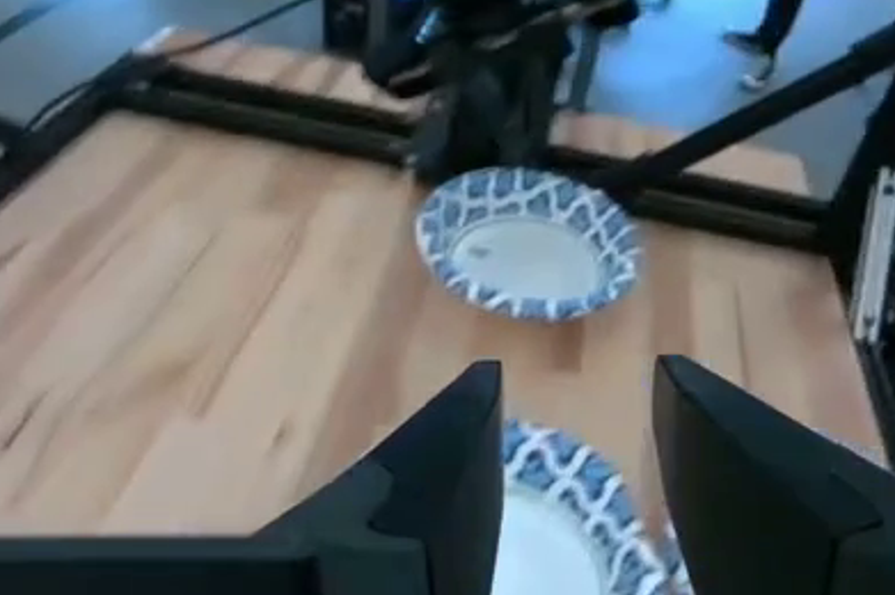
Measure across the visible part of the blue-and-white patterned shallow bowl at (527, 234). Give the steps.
Real size ≈ 18.4 cm
Opposite edges: (415, 225), (638, 262)
Size in pixels = √((638 − 415)² + (262 − 225)²) = 226 px
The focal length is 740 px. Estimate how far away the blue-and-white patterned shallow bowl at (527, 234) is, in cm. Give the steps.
Distance = focal length × real size ÷ size in pixels = 740 × 18.4 ÷ 226 = 60.2 cm
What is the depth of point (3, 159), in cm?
62.4
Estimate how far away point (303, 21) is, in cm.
282.6
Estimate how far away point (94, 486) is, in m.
0.433
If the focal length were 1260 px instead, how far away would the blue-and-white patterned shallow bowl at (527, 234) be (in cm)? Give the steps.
Distance = focal length × real size ÷ size in pixels = 1260 × 18.4 ÷ 226 = 102.6 cm
